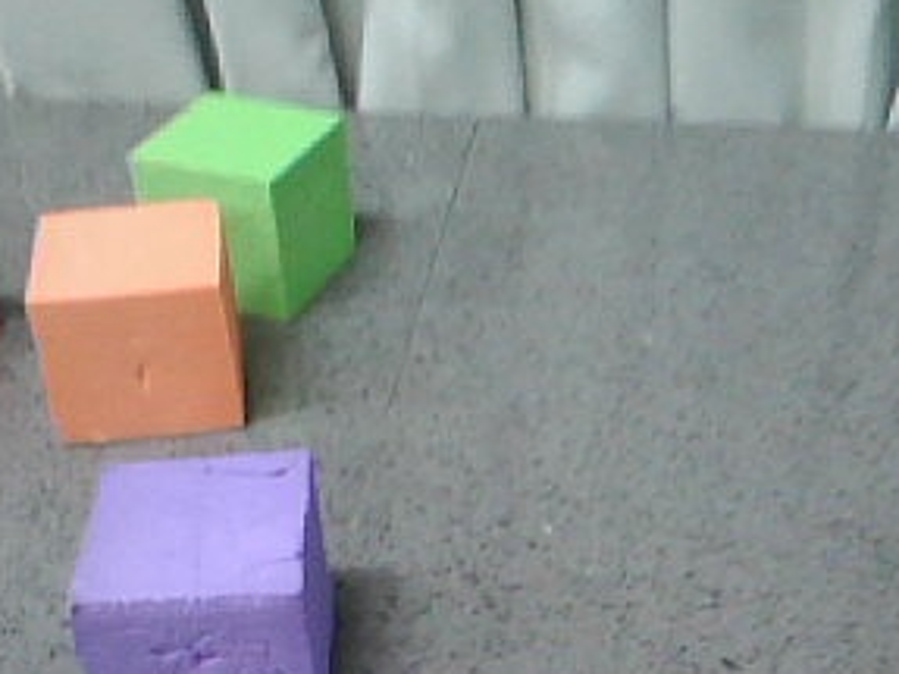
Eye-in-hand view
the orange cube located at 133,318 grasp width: 0.064 m
